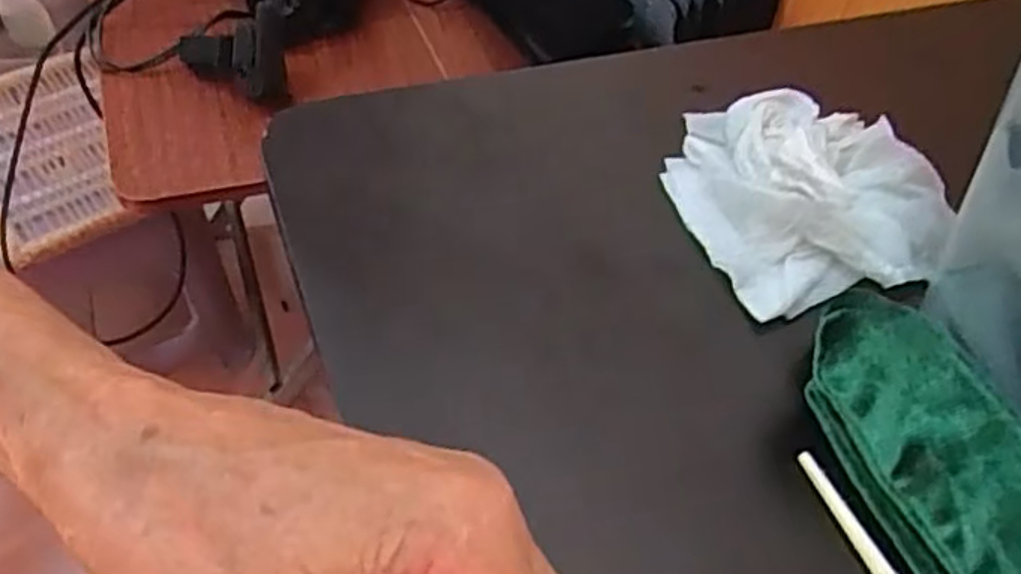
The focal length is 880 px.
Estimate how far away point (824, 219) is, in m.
0.346
